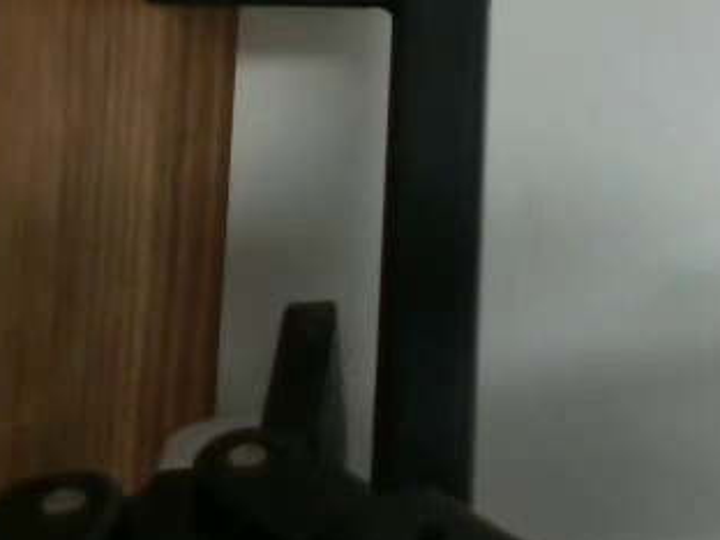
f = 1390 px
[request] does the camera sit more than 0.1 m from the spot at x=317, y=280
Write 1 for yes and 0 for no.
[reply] 1
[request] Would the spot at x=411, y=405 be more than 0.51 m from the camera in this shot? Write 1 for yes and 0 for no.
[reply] 0
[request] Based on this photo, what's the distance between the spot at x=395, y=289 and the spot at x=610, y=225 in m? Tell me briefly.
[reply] The distance of the spot at x=395, y=289 from the spot at x=610, y=225 is about 0.068 m.
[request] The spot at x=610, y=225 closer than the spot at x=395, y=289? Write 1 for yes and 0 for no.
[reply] 0
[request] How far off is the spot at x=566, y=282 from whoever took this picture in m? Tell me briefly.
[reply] The spot at x=566, y=282 sits 0.262 m from the camera.
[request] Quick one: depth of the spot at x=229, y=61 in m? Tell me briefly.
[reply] From where the picture was taken, the spot at x=229, y=61 is about 0.267 m away.
